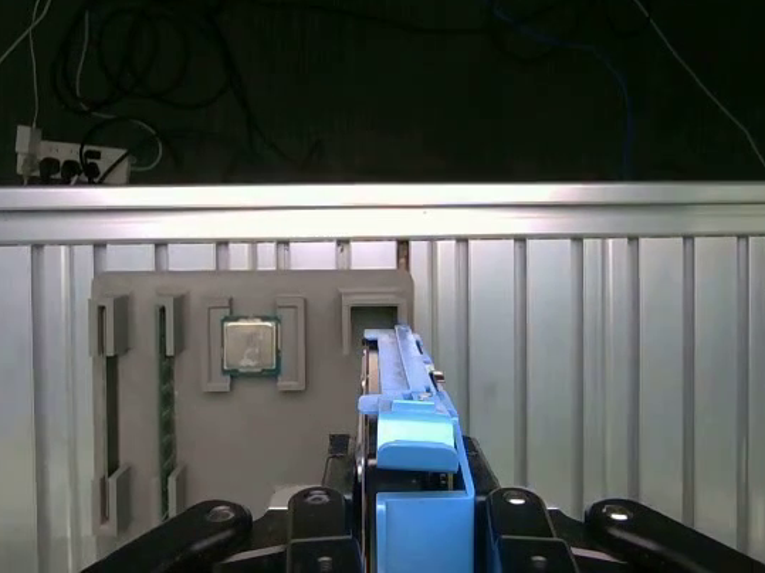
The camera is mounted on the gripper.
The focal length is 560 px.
If this photo were printed mirror-reversed across a two-page spread, which page would the processor chip seen at (250, 338) be on, right or left?

right

To get the power strip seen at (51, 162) sliding away from the processor chip seen at (250, 338), which side of it do I hit, left or right, camera view?

right

With pixel columns counted from the left edge, is the centre column minus the power strip's column negative or positive?

positive

